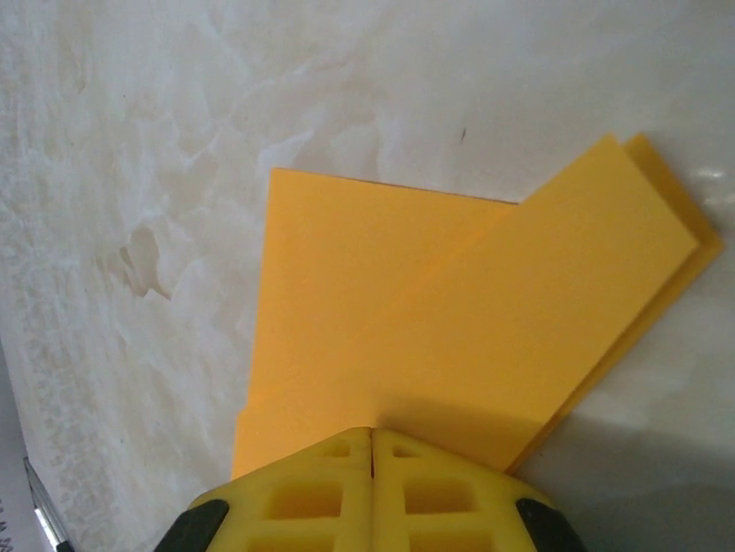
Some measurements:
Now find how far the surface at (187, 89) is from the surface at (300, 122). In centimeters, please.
It comes to 4.9 cm.
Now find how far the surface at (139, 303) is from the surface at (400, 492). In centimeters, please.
It comes to 15.0 cm.
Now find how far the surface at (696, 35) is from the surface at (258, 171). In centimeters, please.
It comes to 8.4 cm.
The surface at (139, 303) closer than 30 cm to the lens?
yes
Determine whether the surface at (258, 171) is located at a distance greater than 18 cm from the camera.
no
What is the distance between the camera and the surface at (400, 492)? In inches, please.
About 2.6 in.
